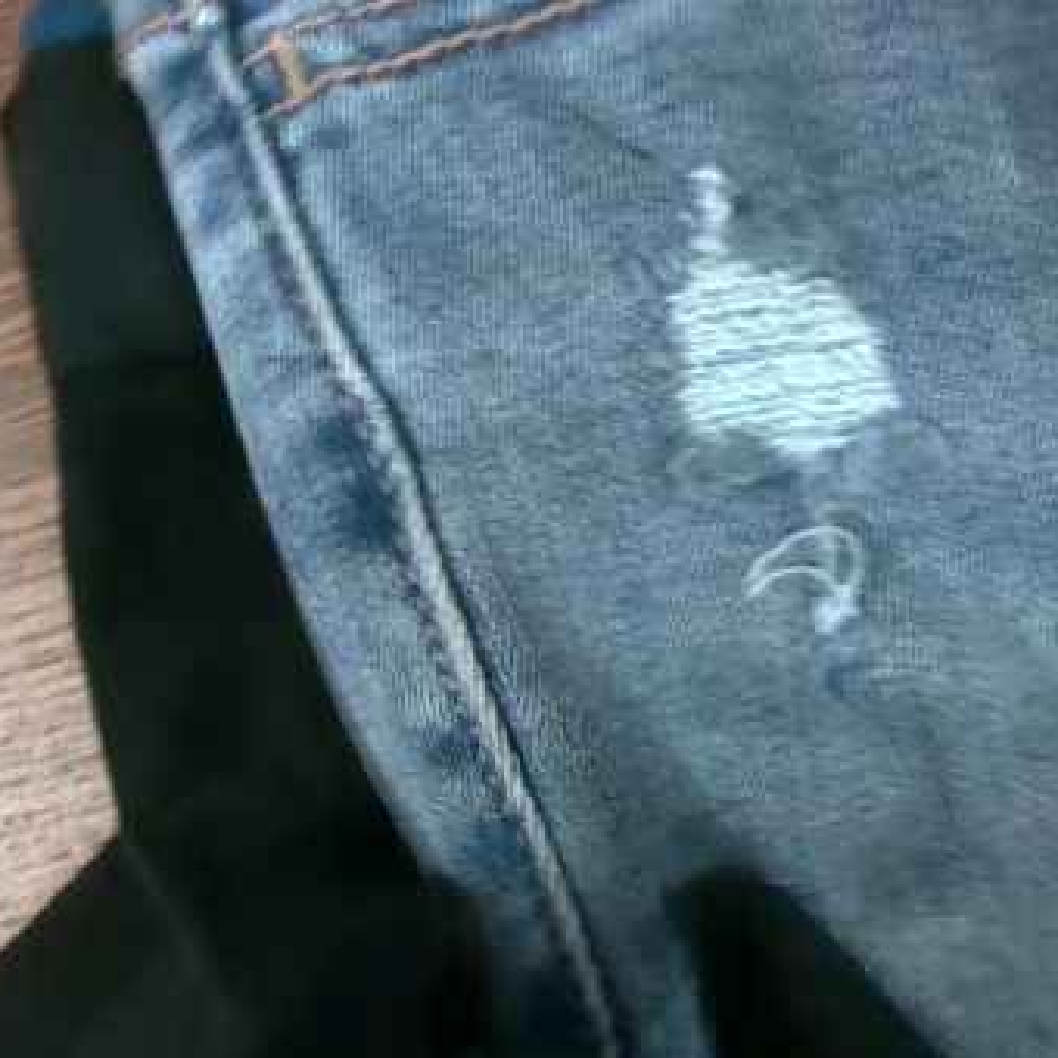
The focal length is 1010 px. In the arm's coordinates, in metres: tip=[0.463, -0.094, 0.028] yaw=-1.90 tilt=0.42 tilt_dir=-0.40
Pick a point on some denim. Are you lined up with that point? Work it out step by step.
Denim: at (922, 390)
Spot straight below the gripper: (603, 905)
Gap right in the image ≈ 0.030 m
Gap up in the image ≈ 0.051 m
Image right, in the arm's axes = (cos(yaw), sin(yaw)) = (cos(-1.90), sin(-1.90)) = (-0.323, -0.946)
Image up, in the arm's axes = (-sin(yaw), cos(yaw)) = (0.946, -0.323)
Move = gap right × image right + gap up × image up = 0.030 × (-0.323, -0.946) + 0.051 × (0.946, -0.323) = (0.039, -0.045) m
Goal = tip + move = (0.463, -0.094) + (0.039, -0.045) = (0.502, -0.139) m
Length of the move = √(0.039² + (-0.045)²) = 0.060 m
Lined up (within 0.02 m)? 0.060 ≥ 0.02, so no
